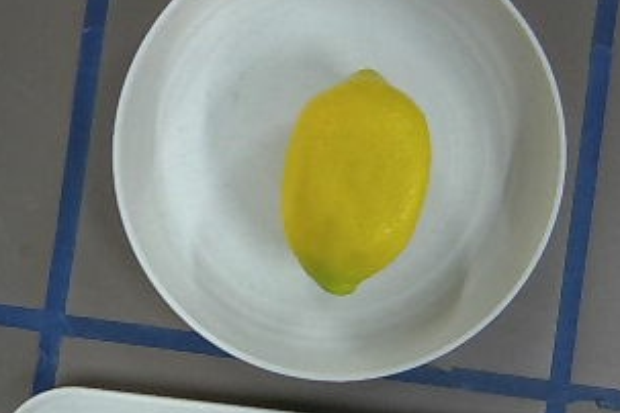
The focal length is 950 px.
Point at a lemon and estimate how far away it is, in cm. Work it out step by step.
Pixel: (361, 140)
Opposite edges: (341, 292), (371, 69)
Apparent span = sqrt((371 - 341)**2 + (292 - 69)**2) = 225 px
Real span ~ 9.5 cm
Depth = focal length * real span / apparent span = 950 * 9.5 / 225 = 40.1 cm
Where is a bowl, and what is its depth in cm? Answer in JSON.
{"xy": [316, 5], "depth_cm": 43.4}
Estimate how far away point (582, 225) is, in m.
0.445
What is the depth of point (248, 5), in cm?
42.9
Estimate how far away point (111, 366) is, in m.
0.441
